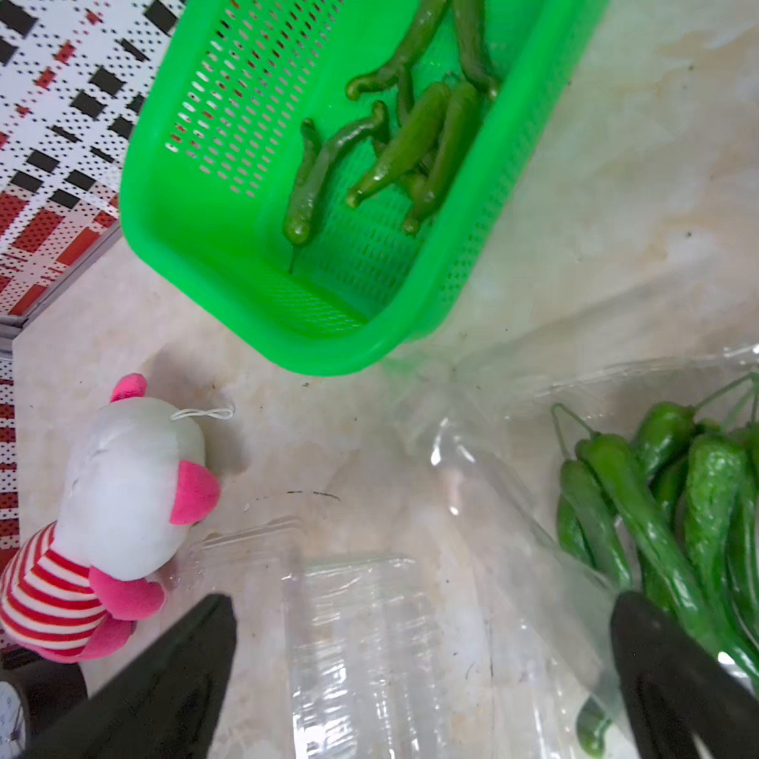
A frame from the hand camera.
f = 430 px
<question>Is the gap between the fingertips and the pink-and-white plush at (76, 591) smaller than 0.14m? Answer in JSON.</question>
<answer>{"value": false}</answer>
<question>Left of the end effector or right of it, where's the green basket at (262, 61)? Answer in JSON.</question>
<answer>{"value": "left"}</answer>
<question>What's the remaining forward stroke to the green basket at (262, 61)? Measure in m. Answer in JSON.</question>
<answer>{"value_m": 0.324}</answer>
